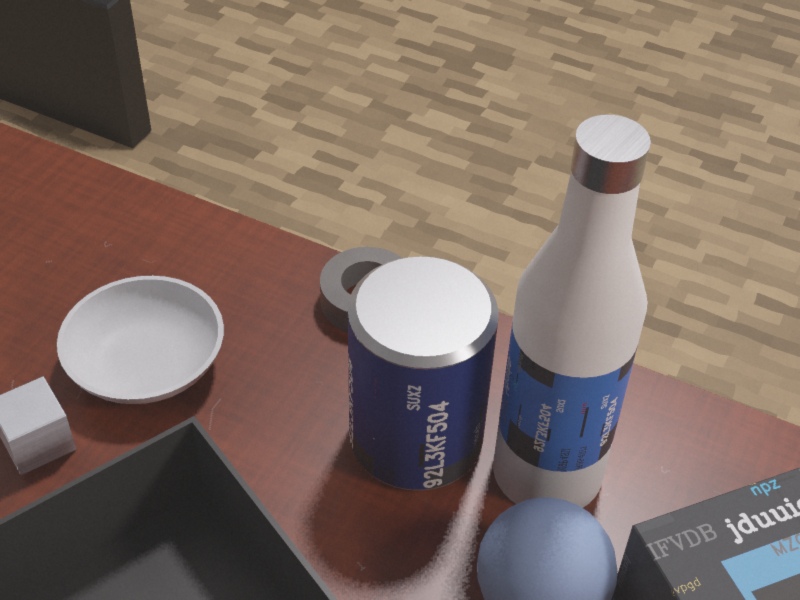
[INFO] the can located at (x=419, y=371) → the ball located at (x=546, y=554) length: 4.0 inches
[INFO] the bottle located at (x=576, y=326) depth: 20.6 inches
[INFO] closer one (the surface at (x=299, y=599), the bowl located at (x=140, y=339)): the surface at (x=299, y=599)
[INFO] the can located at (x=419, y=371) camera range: 22.0 inches
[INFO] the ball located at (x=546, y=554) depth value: 21.2 inches
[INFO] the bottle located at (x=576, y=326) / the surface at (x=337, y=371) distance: 8.1 inches
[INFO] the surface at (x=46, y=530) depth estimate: 22.4 inches
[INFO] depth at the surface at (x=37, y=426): 24.5 inches
